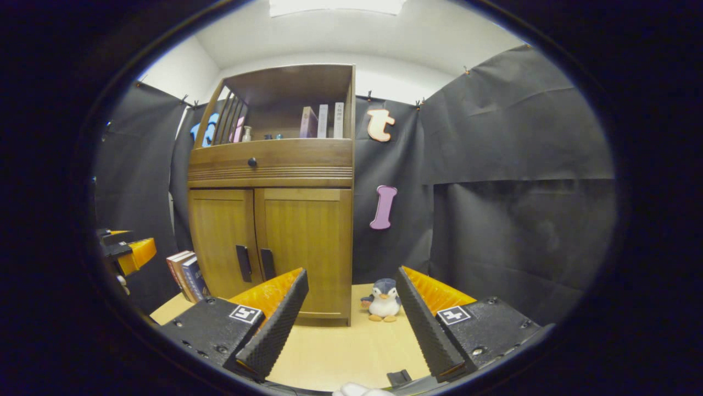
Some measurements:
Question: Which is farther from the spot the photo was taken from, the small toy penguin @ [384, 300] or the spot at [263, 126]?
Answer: the spot at [263, 126]

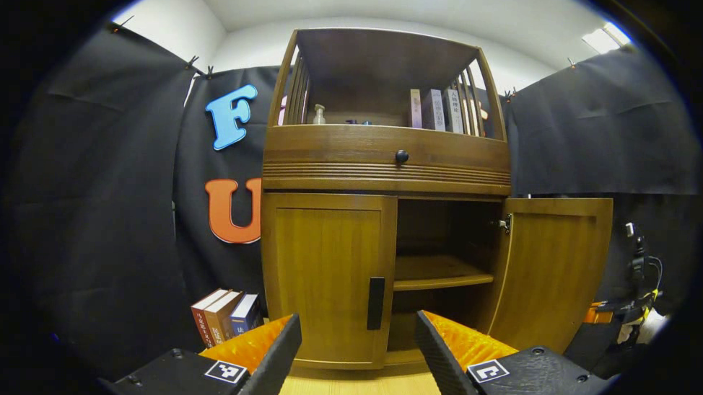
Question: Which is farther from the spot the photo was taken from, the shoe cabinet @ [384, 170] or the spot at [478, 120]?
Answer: the spot at [478, 120]

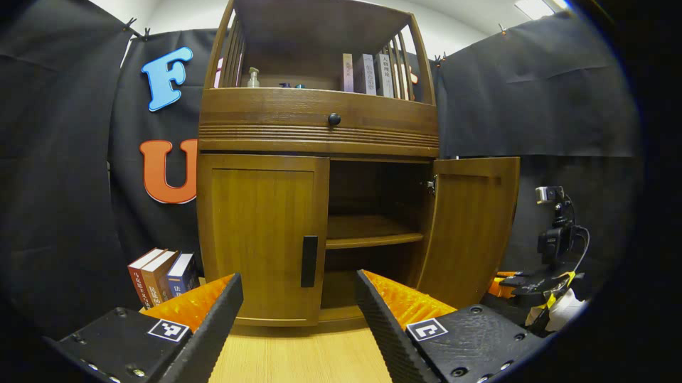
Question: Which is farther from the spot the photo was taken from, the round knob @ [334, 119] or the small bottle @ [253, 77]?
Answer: the small bottle

